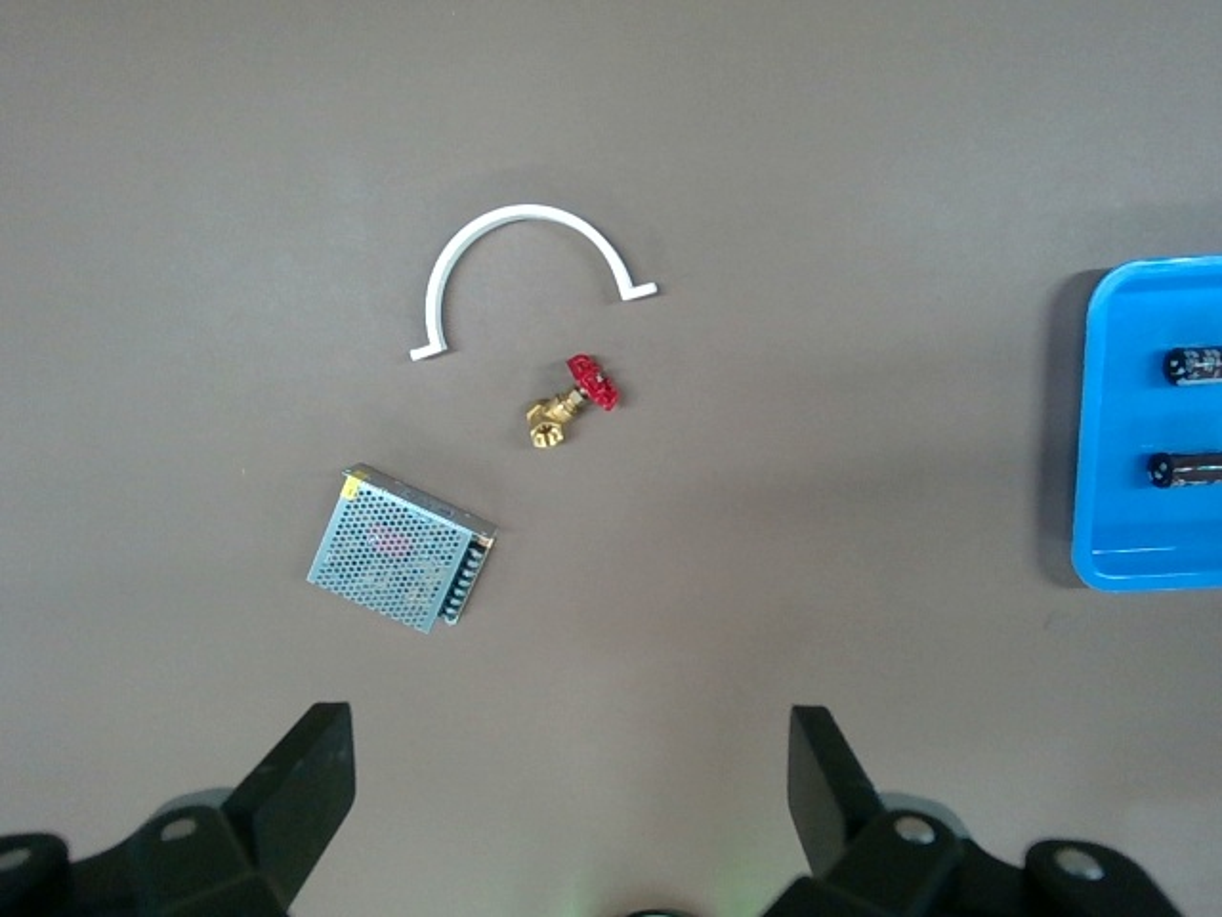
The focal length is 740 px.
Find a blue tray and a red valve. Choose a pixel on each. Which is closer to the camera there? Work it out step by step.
Blue tray: at (1142, 535), depth ≈ 62.2 cm
Red valve: at (596, 386), depth ≈ 56.3 cm
Comparison: 56.3 < 62.2
Closer: red valve
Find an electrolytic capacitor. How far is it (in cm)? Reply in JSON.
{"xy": [1169, 469], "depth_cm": 58.7}
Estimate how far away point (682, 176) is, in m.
0.574
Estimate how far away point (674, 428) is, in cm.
61.3
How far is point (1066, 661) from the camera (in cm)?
64.9
